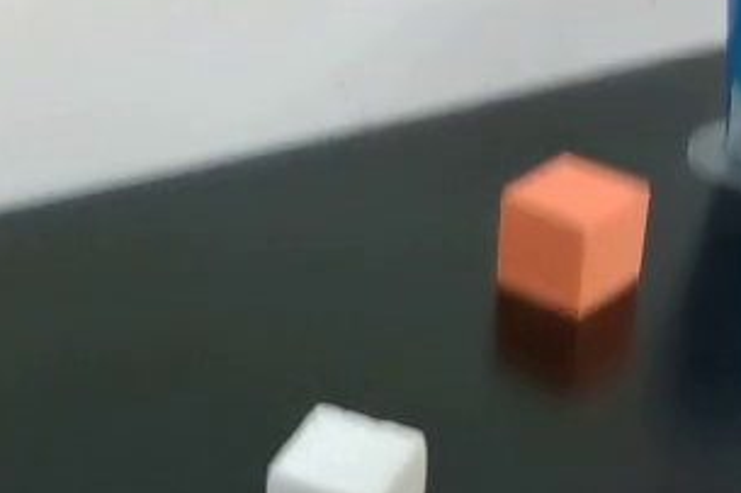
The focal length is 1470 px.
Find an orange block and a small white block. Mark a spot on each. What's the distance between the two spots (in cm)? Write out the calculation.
Orange block: at (574, 219), depth: about 50.0 cm
Small white block: at (348, 477), depth: about 40.3 cm
Difference in the image plane: about 11.8 cm
Depth difference = 50.0 - 40.3 = 9.7 cm
Straight-line distance = sqrt(difference in the image plane^2 + depth difference^2) = sqrt(11.8^2 + 9.7^2) = 15.3 cm
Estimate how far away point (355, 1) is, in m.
0.62
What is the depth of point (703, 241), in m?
0.55
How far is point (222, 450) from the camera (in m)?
0.46
